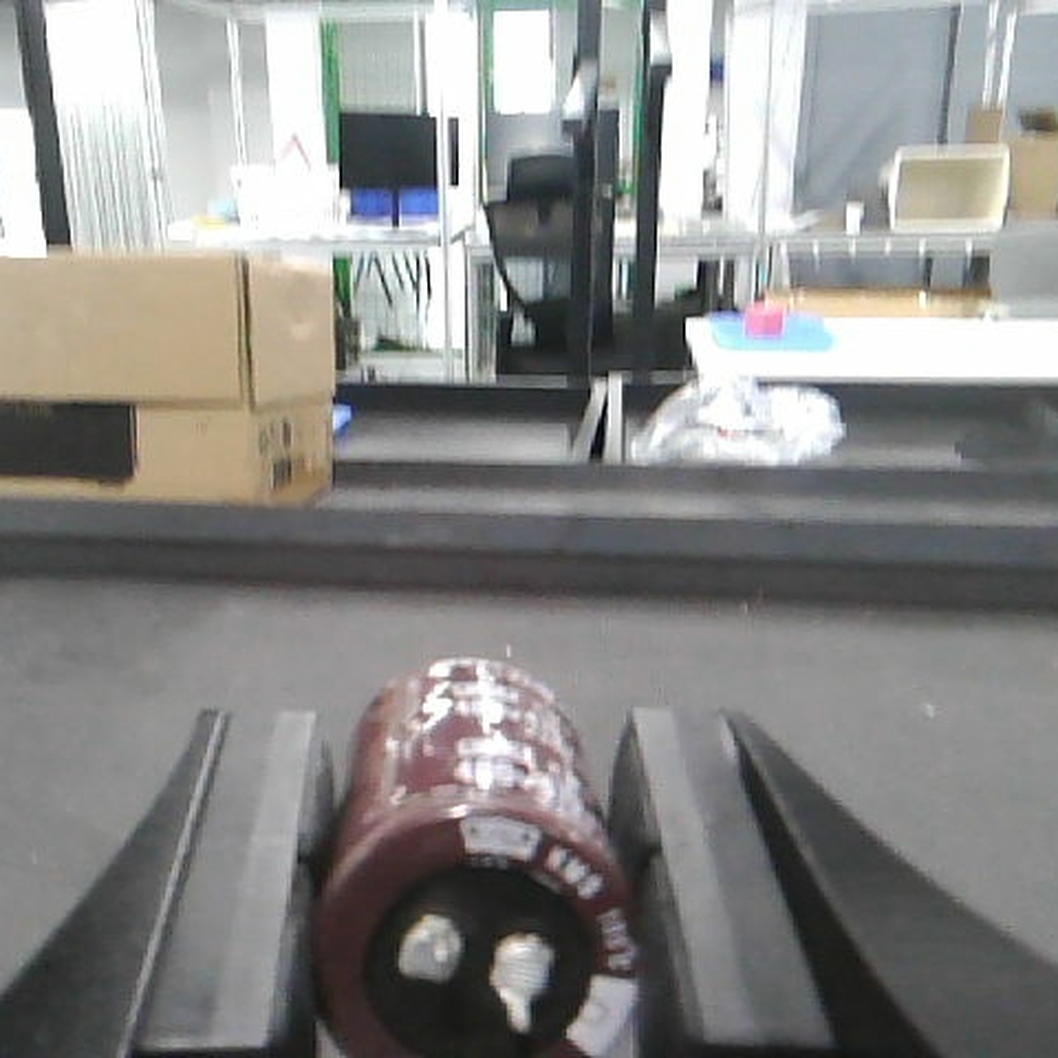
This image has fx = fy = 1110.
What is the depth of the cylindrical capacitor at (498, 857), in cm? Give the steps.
Physical size ≈ 2.7 cm
Edges: (327, 857), (618, 857)
Size in the image = 618 - 327 = 291 px
Distance = focal length × physical size / size in the image = 1110 × 2.7 / 291 = 10.3 cm
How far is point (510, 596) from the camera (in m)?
0.950
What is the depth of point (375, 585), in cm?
97.5
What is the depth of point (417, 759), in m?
0.116
